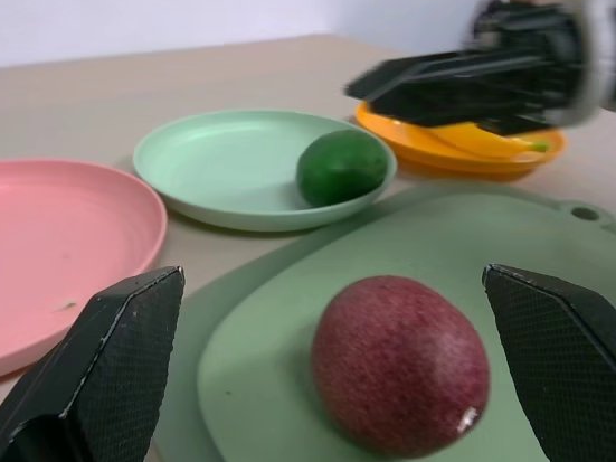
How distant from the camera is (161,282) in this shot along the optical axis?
8.9cm

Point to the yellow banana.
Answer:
(493, 141)

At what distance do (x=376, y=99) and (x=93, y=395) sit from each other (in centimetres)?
17.3

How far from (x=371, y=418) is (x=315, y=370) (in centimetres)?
2.6

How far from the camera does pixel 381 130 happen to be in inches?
16.22

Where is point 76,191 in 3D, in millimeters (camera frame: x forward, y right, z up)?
(297, -159, 27)

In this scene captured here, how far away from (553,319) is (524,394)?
0.063 feet

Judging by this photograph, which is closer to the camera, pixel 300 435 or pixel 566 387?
pixel 566 387

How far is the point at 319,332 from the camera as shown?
152 mm

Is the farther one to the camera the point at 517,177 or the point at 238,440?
the point at 517,177

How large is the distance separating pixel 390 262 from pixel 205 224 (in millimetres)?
117

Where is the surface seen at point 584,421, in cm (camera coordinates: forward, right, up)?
(6.7, 4.2, -2.9)

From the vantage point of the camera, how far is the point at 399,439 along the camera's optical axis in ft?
0.426

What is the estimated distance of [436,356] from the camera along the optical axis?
0.131 m

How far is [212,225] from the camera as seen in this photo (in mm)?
279

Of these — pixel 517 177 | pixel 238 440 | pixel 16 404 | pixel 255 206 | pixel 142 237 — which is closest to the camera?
pixel 16 404

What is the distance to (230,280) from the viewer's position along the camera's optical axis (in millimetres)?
233

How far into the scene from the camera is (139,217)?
0.258 m
